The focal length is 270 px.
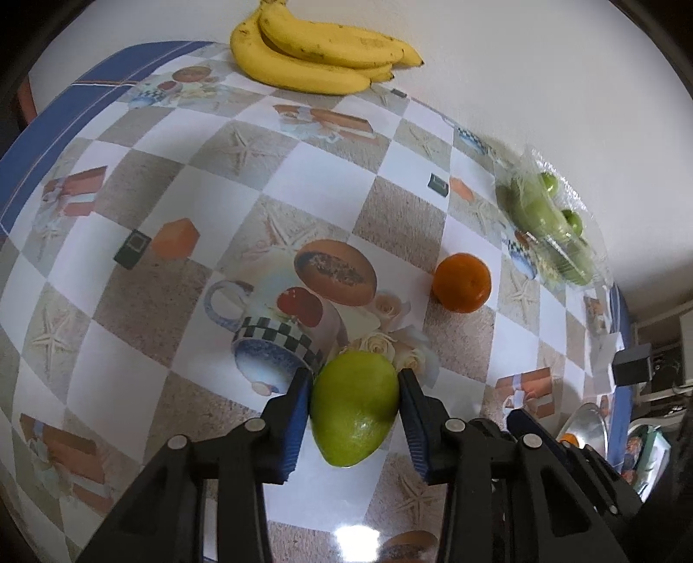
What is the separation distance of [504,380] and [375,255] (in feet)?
0.47

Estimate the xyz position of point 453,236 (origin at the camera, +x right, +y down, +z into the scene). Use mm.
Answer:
(84, -57, 204)

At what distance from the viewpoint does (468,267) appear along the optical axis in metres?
0.16

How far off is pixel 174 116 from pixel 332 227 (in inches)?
7.46

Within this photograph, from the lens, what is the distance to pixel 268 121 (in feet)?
0.59

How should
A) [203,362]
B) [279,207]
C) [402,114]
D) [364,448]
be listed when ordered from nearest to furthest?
[364,448]
[203,362]
[279,207]
[402,114]

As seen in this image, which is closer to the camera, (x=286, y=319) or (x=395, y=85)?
(x=286, y=319)

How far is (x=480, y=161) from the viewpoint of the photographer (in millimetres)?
268

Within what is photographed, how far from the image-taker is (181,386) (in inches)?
4.61

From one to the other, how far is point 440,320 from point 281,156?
168 mm

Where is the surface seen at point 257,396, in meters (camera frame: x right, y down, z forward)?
(-0.050, 0.049, 0.130)

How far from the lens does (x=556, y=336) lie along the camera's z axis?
0.743ft

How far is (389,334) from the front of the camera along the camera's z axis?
0.537 ft

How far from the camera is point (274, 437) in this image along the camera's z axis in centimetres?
7.2

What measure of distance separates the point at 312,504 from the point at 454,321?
6.09 inches

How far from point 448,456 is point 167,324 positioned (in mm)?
147

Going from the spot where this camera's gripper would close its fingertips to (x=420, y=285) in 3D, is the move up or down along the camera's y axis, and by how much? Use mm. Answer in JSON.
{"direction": "up", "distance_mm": 48}

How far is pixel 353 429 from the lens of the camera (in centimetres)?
9.6

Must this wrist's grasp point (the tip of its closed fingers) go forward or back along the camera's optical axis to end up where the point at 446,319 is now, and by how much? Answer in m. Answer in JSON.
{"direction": "forward", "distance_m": 0.051}

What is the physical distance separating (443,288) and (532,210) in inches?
6.60

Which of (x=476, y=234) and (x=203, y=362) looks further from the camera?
(x=476, y=234)

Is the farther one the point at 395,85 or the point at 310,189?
the point at 395,85

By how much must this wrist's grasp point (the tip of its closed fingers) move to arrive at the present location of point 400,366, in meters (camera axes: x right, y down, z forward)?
(0.030, 0.003, 0.029)

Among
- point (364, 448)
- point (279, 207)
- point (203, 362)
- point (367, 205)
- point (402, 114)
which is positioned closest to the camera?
point (364, 448)

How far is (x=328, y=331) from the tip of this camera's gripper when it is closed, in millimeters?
31

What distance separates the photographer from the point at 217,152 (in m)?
0.16

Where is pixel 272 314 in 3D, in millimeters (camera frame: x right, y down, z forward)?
(-44, 5, 144)
